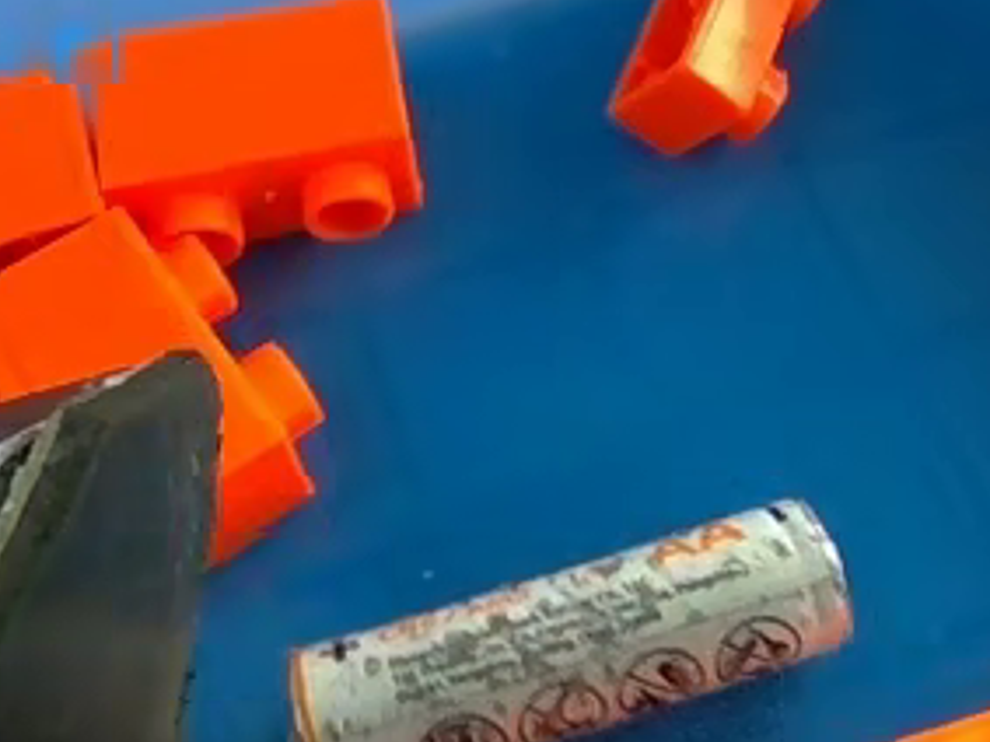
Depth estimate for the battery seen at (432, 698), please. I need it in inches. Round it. ~5 in.
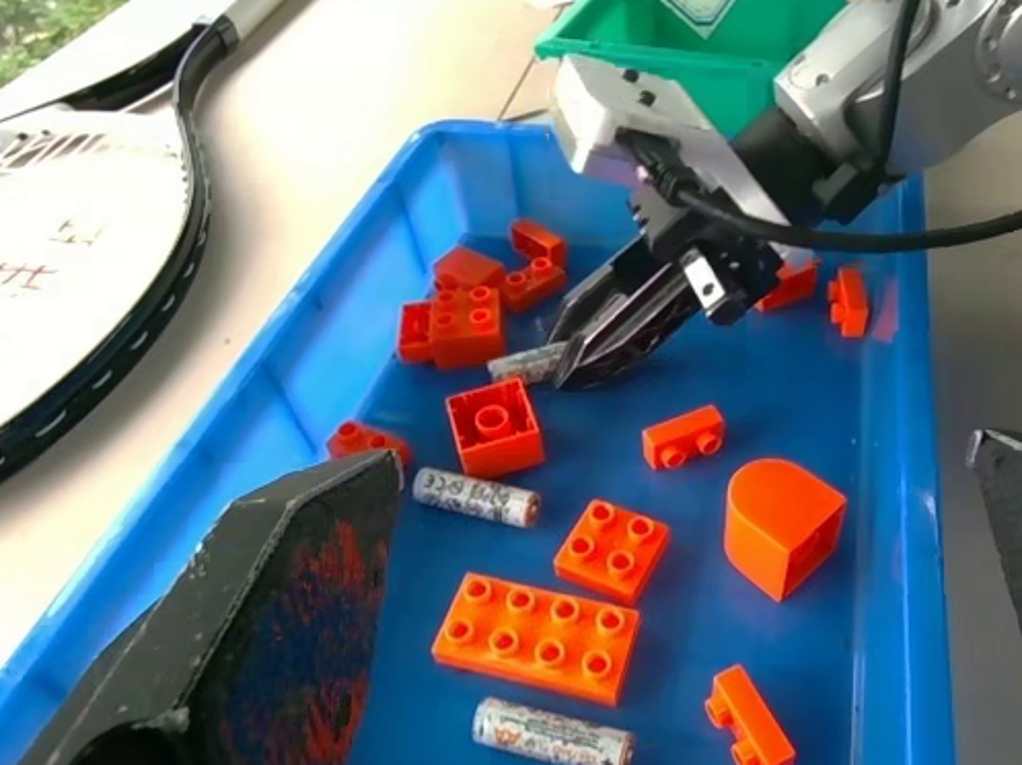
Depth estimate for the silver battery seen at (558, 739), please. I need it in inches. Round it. ~9 in.
